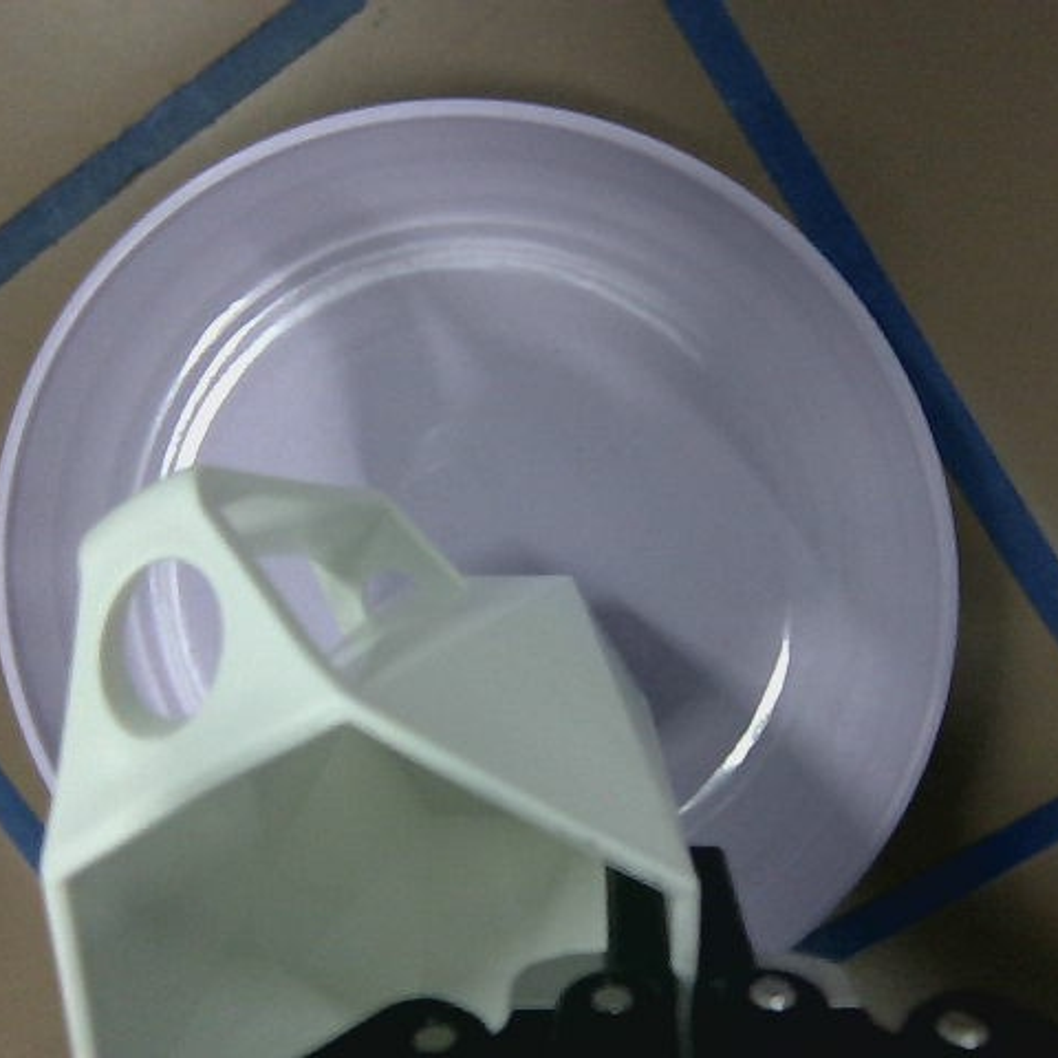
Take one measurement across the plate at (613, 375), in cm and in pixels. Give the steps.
Actual span ≈ 20.5 cm
Opposite edges: (24, 383), (956, 597)
Span in pixels = √((956 − 24)² + (597 − 383)²) = 956 px
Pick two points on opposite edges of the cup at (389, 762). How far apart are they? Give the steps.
Actual span ≈ 9.2 cm
Opposite edges: (58, 762), (662, 762)
Span in pixels = 662 − 58 = 604 px
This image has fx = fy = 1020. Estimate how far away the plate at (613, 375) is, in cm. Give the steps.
Distance = focal length × actual span / span in pixels = 1020 × 20.5 / 956 = 21.9 cm
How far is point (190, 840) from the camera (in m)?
0.154
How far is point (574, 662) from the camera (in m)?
0.187
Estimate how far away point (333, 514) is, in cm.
20.4
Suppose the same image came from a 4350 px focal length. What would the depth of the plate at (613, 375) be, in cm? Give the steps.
Distance = focal length × actual span / span in pixels = 4350 × 20.5 / 956 = 93.3 cm
